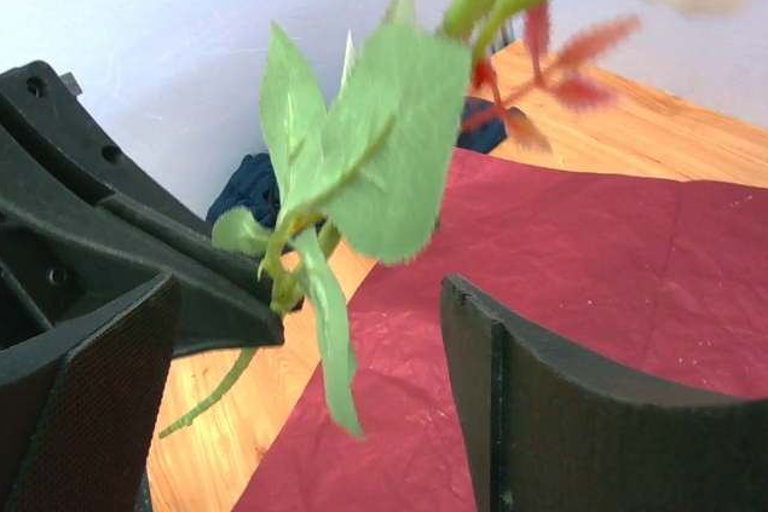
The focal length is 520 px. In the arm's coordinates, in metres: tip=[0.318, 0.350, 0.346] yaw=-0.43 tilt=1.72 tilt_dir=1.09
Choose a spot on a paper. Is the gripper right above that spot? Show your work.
Paper: at (687, 275)
Where the gripper would land: (311, 286)
Error right in the picture ~ 0.221 m
Error up in the picture ~ 0.205 m
Picture right, in the arm's axes = (cos(yaw), sin(yaw)) = (cos(-0.43), sin(-0.43)) = (0.909, -0.417)
Picture up, in the arm's axes = (-sin(yaw), cos(yaw)) = (0.417, 0.909)
Move = error right * picture right + error up * picture up = 0.221 * (0.909, -0.417) + 0.205 * (0.417, 0.909) = (0.286, 0.094) m
New position = tip + move = (0.318, 0.350) + (0.286, 0.094) = (0.604, 0.444) m
Length of the move = sqrt(0.286**2 + 0.094**2) = 0.301 m
Lined up (within 0.02 m)? 0.301 >= 0.02, so no
